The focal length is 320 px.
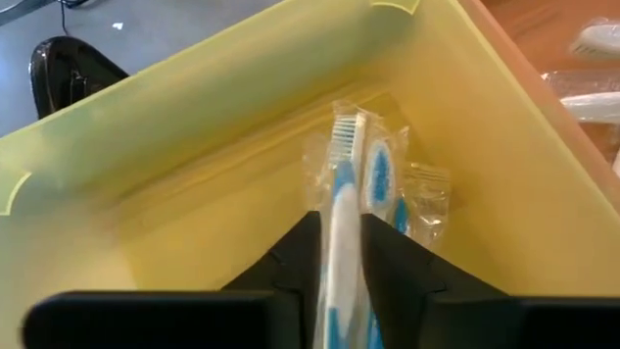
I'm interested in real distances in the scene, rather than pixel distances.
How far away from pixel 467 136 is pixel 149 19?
4.731ft

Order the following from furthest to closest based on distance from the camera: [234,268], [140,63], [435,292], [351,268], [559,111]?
[140,63] > [234,268] > [351,268] > [559,111] > [435,292]

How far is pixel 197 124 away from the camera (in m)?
0.14

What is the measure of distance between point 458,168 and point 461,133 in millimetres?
20

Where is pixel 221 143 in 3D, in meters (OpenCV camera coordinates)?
(-0.044, -0.016, 0.160)

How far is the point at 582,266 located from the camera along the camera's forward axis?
10.4 cm

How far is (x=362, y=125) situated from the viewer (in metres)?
0.14

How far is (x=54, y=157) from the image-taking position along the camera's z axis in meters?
0.13

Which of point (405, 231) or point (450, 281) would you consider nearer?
point (450, 281)

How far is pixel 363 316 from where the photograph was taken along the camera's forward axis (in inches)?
4.94

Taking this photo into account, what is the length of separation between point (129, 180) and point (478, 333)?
159 millimetres

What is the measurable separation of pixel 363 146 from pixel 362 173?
1.2 cm

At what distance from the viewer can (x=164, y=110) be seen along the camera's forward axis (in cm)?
13.1

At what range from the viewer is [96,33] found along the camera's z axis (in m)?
1.25

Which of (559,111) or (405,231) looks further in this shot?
(405,231)

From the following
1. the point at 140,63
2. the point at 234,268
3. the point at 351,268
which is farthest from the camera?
the point at 140,63

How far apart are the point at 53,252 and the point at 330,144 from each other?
132 mm

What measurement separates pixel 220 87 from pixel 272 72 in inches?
0.90

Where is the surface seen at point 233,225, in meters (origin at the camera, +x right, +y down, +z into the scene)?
(-0.038, 0.026, 0.159)

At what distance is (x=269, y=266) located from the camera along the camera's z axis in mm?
68

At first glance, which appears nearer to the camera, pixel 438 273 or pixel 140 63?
pixel 438 273

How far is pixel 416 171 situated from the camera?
151 millimetres

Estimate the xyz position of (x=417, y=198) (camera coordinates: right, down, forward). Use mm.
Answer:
(50, 11, 146)
